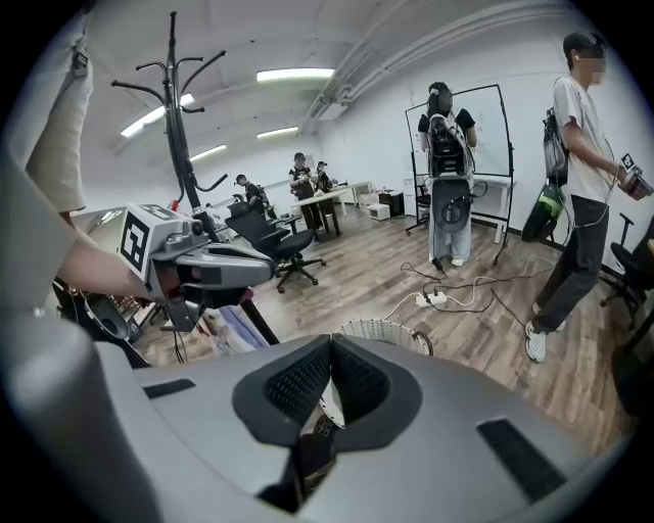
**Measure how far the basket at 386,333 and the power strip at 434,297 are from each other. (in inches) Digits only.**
26.5

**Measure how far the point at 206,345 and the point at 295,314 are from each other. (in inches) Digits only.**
35.9

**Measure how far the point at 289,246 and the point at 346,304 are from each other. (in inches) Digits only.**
29.5

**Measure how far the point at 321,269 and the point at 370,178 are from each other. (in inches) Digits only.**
125.0

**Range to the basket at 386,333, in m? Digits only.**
0.611

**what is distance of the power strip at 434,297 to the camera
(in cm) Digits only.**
102.4

